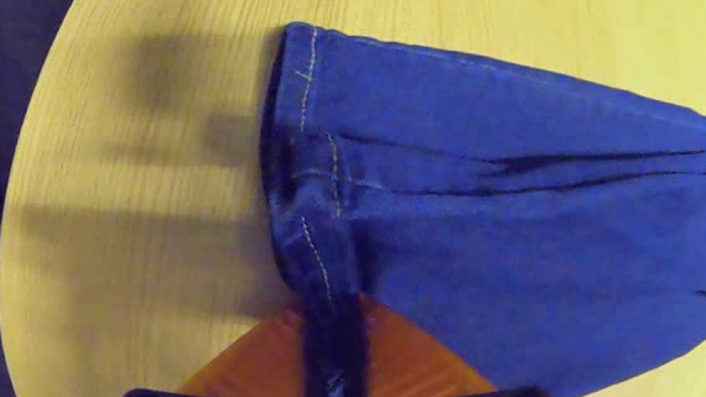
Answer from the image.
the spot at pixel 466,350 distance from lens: 6.1 in
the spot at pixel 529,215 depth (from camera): 6.6 in
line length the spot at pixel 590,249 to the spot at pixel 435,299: 3.2 in
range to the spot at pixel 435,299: 6.2 in
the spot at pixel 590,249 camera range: 6.6 in
